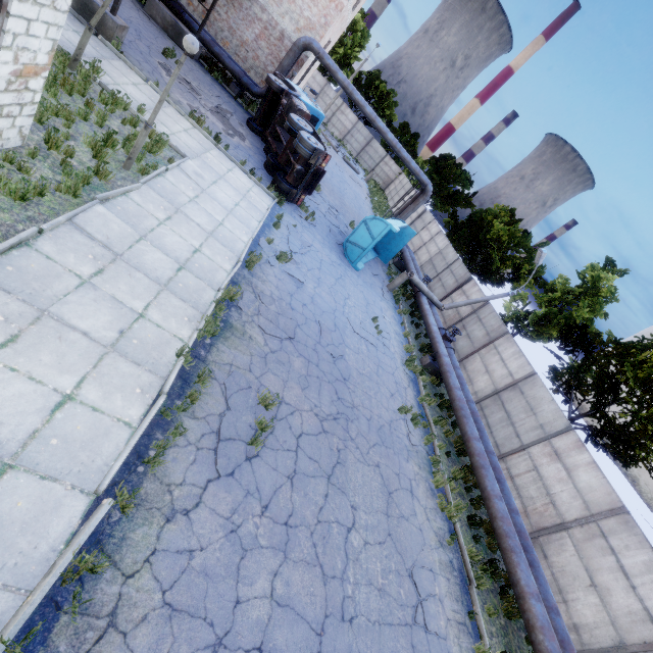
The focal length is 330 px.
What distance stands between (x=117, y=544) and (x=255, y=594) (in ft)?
6.91

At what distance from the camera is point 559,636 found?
7.90 metres

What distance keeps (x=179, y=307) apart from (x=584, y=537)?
13533 millimetres

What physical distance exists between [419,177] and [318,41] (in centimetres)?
1019

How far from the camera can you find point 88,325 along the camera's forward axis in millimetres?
5281

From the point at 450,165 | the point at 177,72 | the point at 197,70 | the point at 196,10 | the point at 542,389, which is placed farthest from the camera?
the point at 450,165

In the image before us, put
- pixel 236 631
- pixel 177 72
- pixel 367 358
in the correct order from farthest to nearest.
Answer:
pixel 367 358 → pixel 177 72 → pixel 236 631

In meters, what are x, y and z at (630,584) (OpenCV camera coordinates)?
(8.29, 7.04, 8.92)

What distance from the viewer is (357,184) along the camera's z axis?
35.0 m

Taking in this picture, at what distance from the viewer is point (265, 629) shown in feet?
15.1

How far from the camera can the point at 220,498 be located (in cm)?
521

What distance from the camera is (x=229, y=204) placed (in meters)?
11.2

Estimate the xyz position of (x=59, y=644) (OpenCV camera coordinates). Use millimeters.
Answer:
(-2651, 3158, 3244)

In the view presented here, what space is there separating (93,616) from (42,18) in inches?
321

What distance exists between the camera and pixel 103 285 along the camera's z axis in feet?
19.5

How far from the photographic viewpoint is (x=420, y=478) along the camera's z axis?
386 inches

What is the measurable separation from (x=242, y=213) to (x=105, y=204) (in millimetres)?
4979

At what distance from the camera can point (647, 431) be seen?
552 inches

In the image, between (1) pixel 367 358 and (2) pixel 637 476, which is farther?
(2) pixel 637 476

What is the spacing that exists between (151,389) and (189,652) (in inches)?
137

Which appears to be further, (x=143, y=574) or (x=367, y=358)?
(x=367, y=358)

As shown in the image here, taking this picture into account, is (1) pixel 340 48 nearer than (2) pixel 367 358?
No

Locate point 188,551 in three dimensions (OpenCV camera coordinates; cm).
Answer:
(-189, 308, 447)
